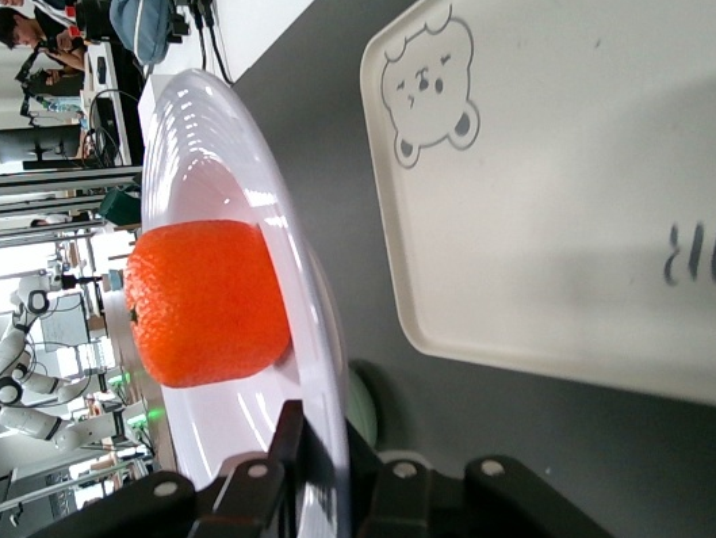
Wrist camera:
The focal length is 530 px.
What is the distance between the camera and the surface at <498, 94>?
33.8 centimetres
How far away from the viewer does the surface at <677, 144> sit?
25.1 centimetres
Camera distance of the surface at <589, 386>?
32.2 centimetres
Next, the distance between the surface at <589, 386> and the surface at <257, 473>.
26.2 centimetres
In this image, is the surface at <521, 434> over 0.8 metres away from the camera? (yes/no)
No
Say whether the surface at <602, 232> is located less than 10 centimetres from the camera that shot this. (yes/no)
No
